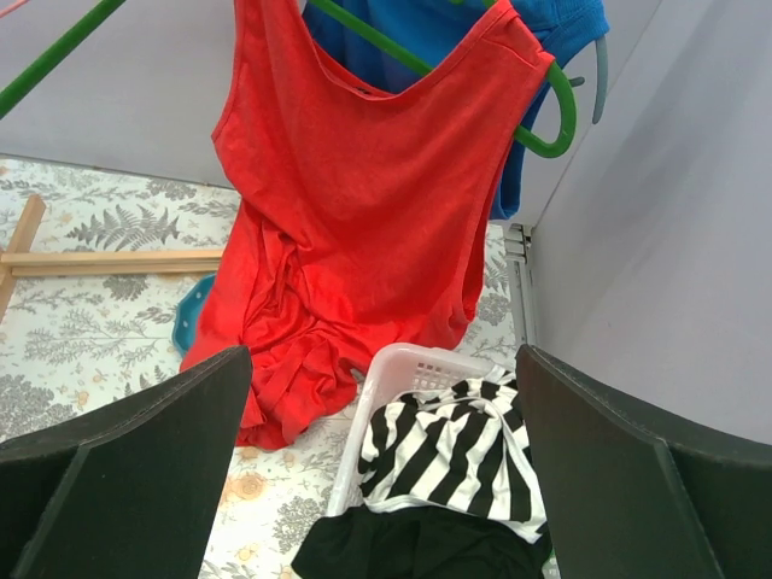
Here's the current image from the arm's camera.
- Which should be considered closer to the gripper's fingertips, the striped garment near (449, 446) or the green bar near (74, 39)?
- the striped garment
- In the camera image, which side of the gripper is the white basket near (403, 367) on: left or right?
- right
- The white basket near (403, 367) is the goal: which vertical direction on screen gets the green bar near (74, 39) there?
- down
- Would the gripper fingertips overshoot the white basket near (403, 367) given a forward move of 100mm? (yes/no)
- no
